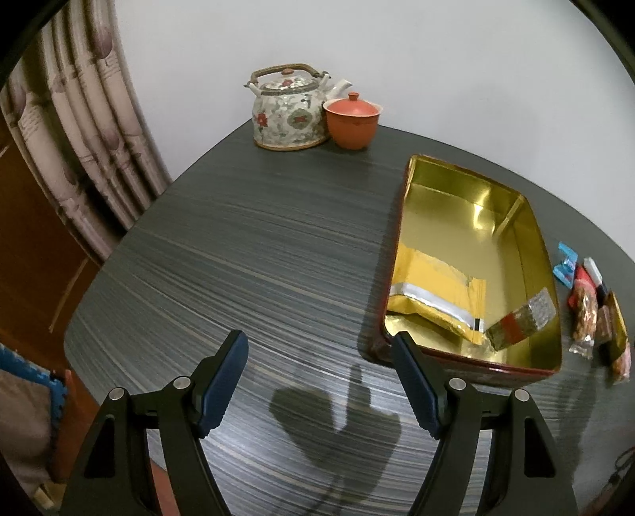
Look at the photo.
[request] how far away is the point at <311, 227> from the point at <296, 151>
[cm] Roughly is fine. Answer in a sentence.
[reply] My estimate is 17cm.
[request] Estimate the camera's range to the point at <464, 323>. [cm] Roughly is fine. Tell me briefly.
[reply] Around 17cm.
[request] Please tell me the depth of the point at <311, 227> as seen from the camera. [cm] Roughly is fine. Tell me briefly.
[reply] 26cm, roughly.
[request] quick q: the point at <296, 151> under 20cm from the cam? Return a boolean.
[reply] false
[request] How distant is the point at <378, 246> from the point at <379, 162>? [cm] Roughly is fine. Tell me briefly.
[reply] Around 16cm.
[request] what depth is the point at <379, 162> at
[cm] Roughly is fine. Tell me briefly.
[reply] Around 33cm.
